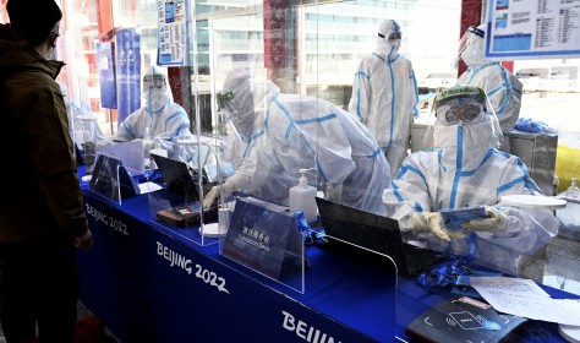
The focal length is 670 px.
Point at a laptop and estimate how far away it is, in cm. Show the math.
Pixel: (373, 235)
Opposite edges: (316, 202), (431, 265)
Apparent span = sqrt((431 - 316)^2 + (265 - 202)^2) = 131 px
Physical span ≈ 39.0 cm
Distance from the camera = focal length * physical span / apparent span = 670 * 39.0 / 131 = 199.5 cm
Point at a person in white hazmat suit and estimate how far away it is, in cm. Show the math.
Pixel: (469, 186)
Opposite edges: (435, 101), (515, 275)
Apparent span = sqrt((515 - 435)^2 + (275 - 101)^2) = 192 px
Physical span ≈ 68.2 cm
Distance from the camera = focal length * physical span / apparent span = 670 * 68.2 / 192 = 238.0 cm
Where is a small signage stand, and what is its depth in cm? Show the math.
Pixel: (266, 241)
Opposite edges: (235, 205), (304, 290)
Apparent span = sqrt((304 - 235)^2 + (290 - 205)^2) = 109 px
Physical span ≈ 34.3 cm
Distance from the camera = focal length * physical span / apparent span = 670 * 34.3 / 109 = 210.8 cm
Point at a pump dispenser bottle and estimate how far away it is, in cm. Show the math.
Pixel: (304, 199)
Opposite edges: (300, 169), (308, 222)
Apparent span = sqrt((308 - 300)^2 + (222 - 169)^2) = 54 px
Physical span ≈ 19.1 cm
Distance from the camera = focal length * physical span / apparent span = 670 * 19.1 / 54 = 237.0 cm
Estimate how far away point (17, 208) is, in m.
2.40
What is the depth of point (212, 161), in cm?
260.2
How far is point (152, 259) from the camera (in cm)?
258.1
